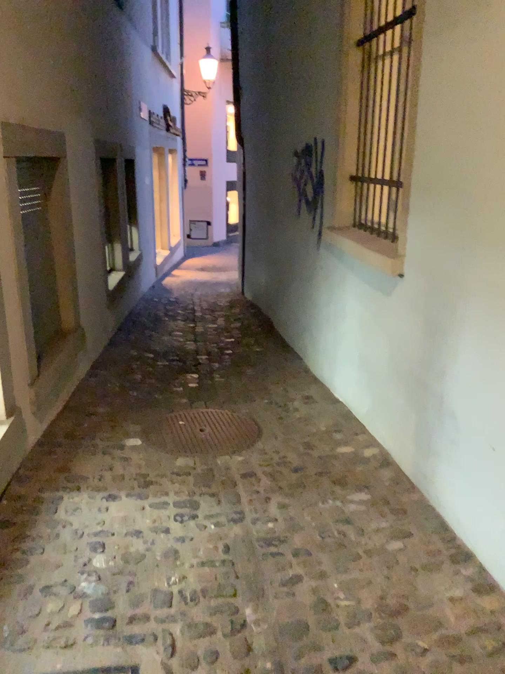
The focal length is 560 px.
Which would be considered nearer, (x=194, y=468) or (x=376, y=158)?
(x=194, y=468)

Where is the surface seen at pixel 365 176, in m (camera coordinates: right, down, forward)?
(0.73, -0.98, 3.58)

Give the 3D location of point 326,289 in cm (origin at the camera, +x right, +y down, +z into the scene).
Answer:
(54, -29, 406)

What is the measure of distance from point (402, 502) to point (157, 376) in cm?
231

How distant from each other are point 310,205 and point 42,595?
11.1ft

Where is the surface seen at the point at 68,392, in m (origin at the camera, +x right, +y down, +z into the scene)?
(-1.18, 0.40, 3.61)

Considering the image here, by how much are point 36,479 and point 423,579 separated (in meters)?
1.76

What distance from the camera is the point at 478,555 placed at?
2051 mm

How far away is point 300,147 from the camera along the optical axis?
452 cm

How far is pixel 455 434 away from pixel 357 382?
3.95 feet

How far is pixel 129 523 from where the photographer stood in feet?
7.66

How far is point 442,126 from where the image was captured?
223cm

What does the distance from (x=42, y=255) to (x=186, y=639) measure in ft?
7.62

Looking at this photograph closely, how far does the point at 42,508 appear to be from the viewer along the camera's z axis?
2408 millimetres

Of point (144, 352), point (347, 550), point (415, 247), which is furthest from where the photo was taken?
point (144, 352)

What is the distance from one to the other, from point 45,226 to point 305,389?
204 cm

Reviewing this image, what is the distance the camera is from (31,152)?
2908mm

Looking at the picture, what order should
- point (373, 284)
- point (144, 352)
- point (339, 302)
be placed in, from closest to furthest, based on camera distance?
point (373, 284) → point (339, 302) → point (144, 352)

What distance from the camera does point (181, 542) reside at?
223 centimetres

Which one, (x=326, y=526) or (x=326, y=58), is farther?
(x=326, y=58)

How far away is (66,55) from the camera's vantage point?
12.1ft

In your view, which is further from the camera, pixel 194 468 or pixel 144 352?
pixel 144 352

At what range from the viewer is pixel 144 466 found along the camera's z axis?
9.36ft
